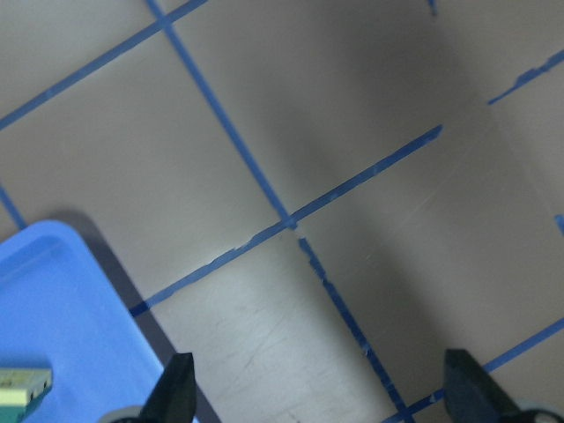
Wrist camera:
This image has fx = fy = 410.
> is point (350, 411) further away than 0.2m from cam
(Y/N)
Y
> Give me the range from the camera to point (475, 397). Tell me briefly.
The depth is 0.121m.
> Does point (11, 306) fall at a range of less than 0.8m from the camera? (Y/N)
Y
